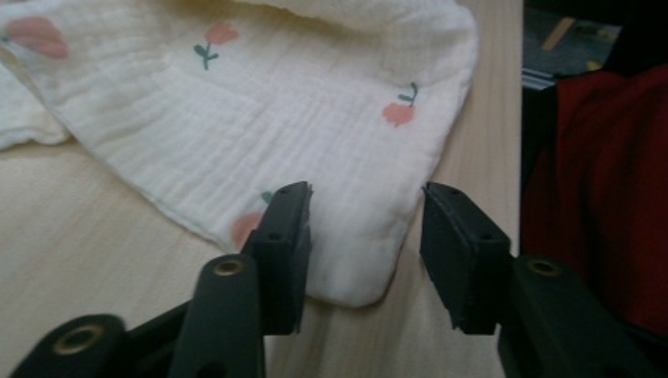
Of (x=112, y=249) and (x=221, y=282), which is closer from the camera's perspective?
(x=221, y=282)

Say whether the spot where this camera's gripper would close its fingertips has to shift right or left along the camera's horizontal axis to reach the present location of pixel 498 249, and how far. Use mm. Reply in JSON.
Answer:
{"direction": "right", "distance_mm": 22}

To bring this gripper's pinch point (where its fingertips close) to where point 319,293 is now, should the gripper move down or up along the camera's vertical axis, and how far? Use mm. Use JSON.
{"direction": "down", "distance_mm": 24}

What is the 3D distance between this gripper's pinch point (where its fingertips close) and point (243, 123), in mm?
52

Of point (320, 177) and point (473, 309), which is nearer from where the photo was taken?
point (473, 309)

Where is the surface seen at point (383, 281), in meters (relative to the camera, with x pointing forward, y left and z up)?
(0.107, -0.015, -0.029)

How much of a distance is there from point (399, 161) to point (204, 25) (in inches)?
4.45

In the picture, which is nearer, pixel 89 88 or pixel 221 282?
pixel 221 282

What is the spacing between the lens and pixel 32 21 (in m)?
0.10

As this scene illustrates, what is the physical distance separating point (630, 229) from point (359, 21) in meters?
0.15

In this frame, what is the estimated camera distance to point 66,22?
0.11m

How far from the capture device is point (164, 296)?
0.10 meters

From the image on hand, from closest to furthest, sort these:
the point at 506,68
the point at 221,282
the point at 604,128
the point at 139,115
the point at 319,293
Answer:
the point at 221,282 → the point at 319,293 → the point at 139,115 → the point at 506,68 → the point at 604,128

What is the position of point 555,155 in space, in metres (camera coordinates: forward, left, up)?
(0.212, -0.138, 0.021)

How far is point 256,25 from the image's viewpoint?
153mm

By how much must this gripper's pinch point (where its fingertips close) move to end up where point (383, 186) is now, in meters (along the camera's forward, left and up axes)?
(-0.008, -0.006, 0.008)

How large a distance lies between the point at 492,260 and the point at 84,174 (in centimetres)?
13.3

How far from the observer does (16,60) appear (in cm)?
10.2

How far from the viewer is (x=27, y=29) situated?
0.10 metres

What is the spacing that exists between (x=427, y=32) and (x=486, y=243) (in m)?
0.09

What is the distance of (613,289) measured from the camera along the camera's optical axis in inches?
6.24

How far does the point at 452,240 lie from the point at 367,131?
59mm

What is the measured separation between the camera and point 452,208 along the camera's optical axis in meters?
0.08

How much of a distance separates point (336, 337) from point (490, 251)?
5.6cm

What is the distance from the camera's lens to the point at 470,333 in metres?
0.07

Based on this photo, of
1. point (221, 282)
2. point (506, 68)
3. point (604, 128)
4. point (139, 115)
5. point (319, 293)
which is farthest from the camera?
point (604, 128)

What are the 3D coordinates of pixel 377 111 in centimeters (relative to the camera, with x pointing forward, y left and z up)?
(12.8, -1.6, 2.9)
